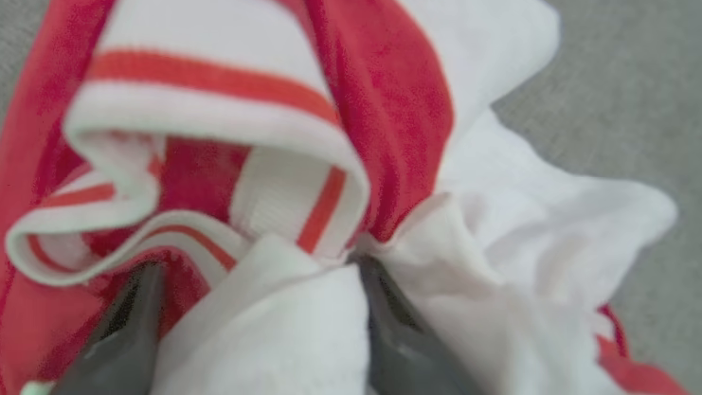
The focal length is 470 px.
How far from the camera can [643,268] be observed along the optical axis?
0.498ft

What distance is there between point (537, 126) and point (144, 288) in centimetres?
12.3

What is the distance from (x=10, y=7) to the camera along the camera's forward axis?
123 mm

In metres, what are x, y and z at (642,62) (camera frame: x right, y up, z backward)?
(0.092, 0.043, -0.169)

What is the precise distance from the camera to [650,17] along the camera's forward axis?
6.89 inches

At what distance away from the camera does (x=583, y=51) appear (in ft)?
0.54

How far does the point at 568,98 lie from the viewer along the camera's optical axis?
0.521 feet

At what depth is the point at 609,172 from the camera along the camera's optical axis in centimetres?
15.5

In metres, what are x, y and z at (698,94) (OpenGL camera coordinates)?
(0.111, 0.033, -0.172)

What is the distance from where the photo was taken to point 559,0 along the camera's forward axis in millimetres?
167

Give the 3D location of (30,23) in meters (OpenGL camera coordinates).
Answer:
(-0.093, 0.052, -0.123)

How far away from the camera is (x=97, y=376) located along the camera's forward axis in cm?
6.5

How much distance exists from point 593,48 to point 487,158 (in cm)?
6.5

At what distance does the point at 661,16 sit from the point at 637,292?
3.73 inches

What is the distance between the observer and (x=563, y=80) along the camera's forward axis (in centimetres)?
16.0

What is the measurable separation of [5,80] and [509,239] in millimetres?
140
